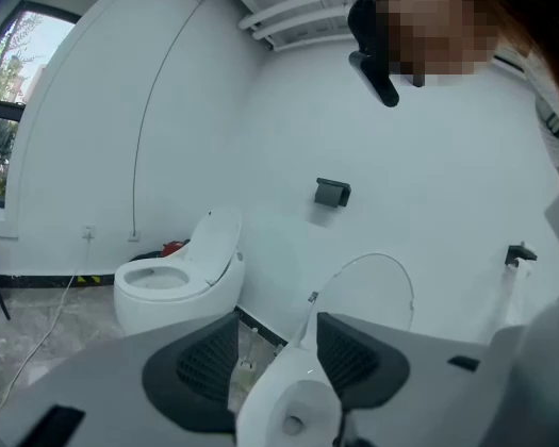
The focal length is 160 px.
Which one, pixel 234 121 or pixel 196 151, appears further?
pixel 234 121

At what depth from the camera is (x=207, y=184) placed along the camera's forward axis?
133.9 centimetres

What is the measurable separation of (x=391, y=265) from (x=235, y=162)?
1.306 m

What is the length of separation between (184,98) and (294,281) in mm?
1524

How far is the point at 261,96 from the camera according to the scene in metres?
1.294

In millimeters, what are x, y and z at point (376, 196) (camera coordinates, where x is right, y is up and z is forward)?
(511, 150, 778)

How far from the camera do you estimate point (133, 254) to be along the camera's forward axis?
3.105 feet

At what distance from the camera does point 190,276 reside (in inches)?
27.64

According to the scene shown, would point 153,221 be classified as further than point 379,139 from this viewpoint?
Yes

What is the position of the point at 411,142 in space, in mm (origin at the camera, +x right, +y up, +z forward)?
(728, 465, 704)

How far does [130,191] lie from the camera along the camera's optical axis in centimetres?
84.7

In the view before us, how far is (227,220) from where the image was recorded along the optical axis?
82.5cm

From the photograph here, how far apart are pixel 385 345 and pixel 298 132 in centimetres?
122.4

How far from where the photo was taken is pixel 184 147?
42.50 inches

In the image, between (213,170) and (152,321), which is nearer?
(152,321)

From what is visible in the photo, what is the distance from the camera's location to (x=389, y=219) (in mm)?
733

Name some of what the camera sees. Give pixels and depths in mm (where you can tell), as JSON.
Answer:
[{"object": "upright seat", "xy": [370, 296], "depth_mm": 490}, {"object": "bowl", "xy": [290, 434]}]

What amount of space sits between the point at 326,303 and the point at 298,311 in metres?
0.421
